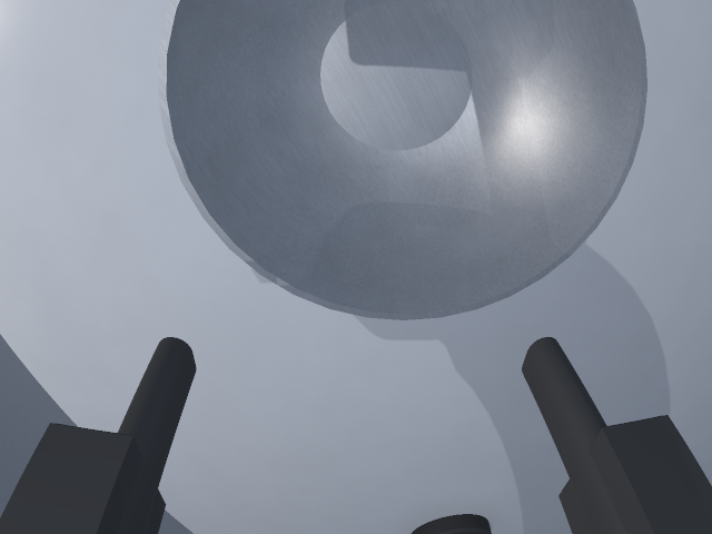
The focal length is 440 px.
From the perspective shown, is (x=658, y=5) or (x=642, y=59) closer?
(x=642, y=59)

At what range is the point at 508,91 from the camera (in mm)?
186

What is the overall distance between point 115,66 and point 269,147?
9.3 cm

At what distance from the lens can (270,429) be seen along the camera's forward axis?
1.009ft

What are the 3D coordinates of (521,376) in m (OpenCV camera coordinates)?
(0.119, 0.078, 0.293)

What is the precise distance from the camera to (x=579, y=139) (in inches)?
6.60

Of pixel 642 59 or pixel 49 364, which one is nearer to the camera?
pixel 642 59

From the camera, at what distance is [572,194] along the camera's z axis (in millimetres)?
170

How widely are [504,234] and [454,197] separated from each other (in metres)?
0.03

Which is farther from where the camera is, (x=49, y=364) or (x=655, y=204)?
(x=49, y=364)

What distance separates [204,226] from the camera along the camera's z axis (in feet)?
0.73

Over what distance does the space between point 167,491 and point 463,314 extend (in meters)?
0.32

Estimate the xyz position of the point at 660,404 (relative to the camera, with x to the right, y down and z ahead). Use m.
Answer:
(0.290, 0.128, 0.333)

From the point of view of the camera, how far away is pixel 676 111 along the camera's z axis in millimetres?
200

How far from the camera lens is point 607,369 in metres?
0.30

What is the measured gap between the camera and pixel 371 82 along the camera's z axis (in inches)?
7.39
